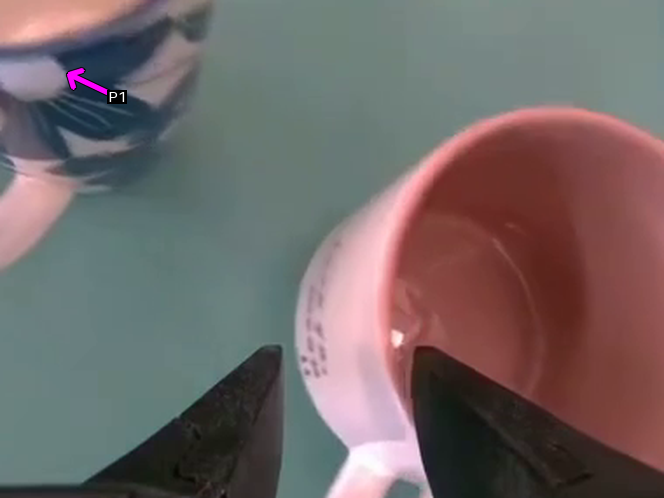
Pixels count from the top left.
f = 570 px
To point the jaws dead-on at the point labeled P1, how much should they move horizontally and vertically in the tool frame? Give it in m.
About 0.050 m left and 0.054 m up.

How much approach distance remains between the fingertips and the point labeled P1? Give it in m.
Around 0.007 m forward.

